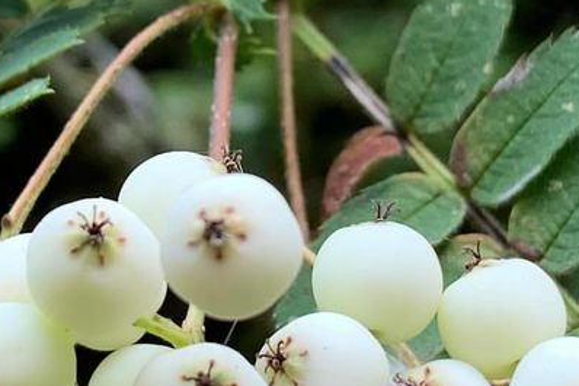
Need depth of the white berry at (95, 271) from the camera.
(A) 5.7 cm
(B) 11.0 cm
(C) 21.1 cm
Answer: B
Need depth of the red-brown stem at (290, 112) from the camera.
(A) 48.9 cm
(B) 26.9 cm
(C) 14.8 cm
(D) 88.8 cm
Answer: C
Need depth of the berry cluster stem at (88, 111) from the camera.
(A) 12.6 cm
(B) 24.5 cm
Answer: A
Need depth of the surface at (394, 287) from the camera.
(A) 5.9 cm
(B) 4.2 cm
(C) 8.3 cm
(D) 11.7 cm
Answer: D
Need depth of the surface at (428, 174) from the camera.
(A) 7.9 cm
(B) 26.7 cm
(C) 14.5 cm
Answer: C
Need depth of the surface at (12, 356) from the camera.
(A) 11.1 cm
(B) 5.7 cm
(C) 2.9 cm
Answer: A
